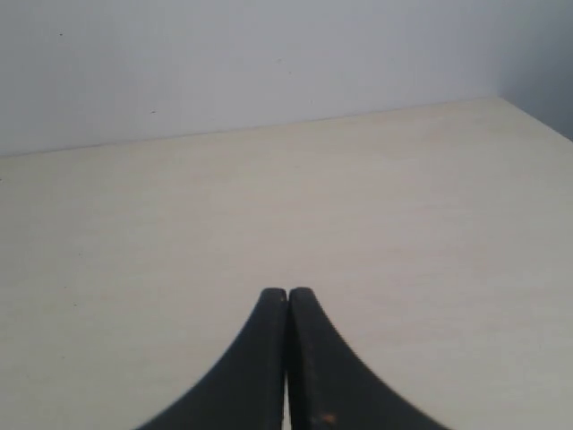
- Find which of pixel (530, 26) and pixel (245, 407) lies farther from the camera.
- pixel (530, 26)
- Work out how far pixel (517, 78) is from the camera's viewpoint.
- 67.8 cm
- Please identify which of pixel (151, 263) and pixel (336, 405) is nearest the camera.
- pixel (336, 405)
